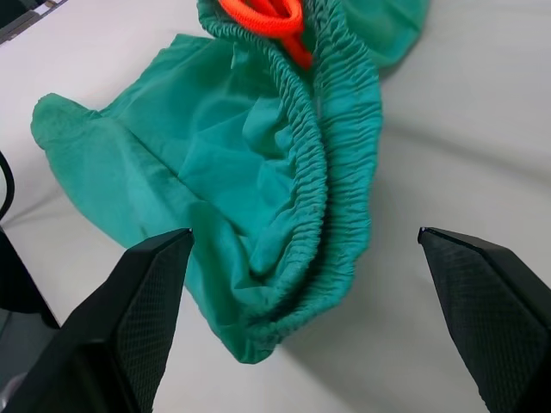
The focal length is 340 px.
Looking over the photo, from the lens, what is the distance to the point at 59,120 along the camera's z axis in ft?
0.91

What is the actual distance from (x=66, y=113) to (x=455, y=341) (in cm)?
31.1

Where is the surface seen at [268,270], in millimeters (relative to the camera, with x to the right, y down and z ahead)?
(-1, 21, 111)

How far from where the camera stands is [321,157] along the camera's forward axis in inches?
4.11

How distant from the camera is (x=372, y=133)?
106 millimetres

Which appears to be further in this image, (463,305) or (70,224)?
(70,224)

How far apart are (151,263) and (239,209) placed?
79 millimetres

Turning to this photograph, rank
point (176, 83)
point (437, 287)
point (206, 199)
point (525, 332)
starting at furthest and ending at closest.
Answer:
point (176, 83), point (206, 199), point (437, 287), point (525, 332)

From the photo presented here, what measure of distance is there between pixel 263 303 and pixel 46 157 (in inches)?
11.27

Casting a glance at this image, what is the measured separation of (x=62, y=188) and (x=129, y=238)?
0.395ft

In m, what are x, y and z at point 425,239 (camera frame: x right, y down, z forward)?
(0.045, 0.010, 0.099)

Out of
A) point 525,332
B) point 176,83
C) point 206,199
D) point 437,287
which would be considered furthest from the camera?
point 176,83

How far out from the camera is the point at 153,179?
169 millimetres

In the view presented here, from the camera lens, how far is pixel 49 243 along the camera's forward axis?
0.24 meters

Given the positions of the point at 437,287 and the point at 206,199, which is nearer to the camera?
the point at 437,287

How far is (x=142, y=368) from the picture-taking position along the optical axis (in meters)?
0.07

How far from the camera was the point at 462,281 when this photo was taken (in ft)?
0.26

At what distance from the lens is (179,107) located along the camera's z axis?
210 millimetres

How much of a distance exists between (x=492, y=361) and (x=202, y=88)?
0.20 metres

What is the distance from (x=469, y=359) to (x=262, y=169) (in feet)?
0.34

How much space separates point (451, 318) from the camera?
86 millimetres

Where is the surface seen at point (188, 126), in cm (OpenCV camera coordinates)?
(-4.9, -4.8, 20.1)

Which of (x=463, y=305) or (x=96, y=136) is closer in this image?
(x=463, y=305)
